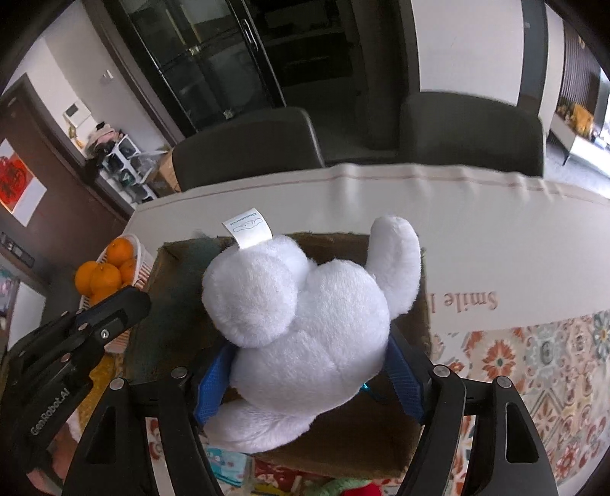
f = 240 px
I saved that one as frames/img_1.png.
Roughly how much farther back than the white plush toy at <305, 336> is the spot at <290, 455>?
3.5 cm
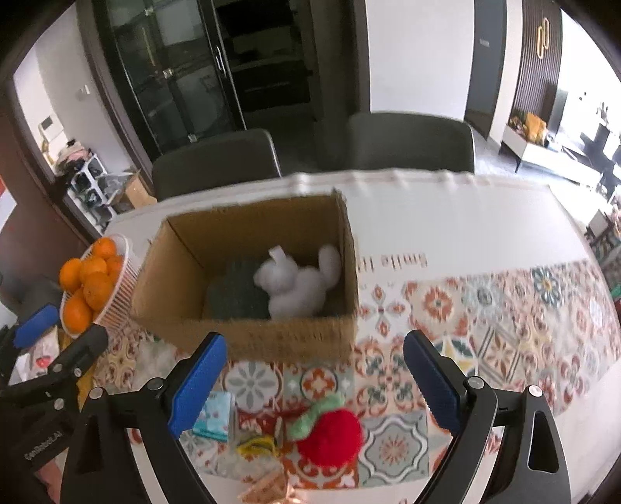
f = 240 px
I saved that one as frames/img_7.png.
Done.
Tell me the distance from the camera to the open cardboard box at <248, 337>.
19.8 cm
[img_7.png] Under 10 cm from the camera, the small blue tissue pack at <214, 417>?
No
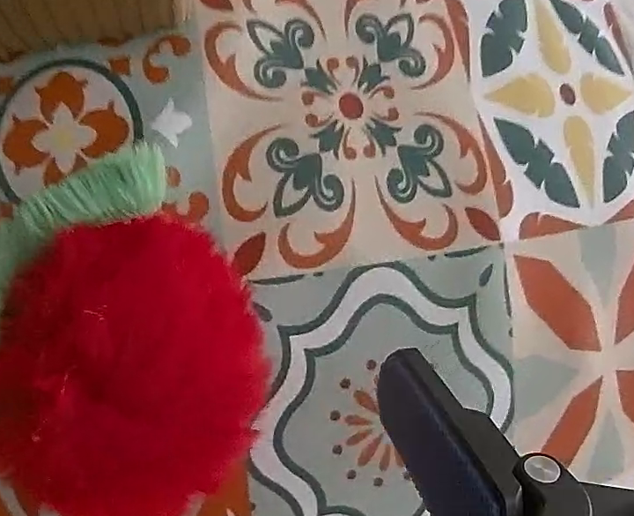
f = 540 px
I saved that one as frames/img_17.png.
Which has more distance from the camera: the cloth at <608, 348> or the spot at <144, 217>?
The cloth at <608, 348>
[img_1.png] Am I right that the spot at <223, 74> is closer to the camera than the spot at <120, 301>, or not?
No
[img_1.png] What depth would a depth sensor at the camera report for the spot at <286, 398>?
8.1 cm
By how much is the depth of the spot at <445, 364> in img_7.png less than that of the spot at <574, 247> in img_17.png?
10.8 cm
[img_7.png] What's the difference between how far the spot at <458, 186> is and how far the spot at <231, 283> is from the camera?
14.1 cm
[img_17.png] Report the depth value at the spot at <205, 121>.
16.2 cm
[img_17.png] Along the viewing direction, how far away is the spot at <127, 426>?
9.6 cm
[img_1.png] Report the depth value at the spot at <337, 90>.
209.8 cm
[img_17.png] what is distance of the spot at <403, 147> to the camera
17.4 cm
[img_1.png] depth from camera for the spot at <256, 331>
7.8 cm
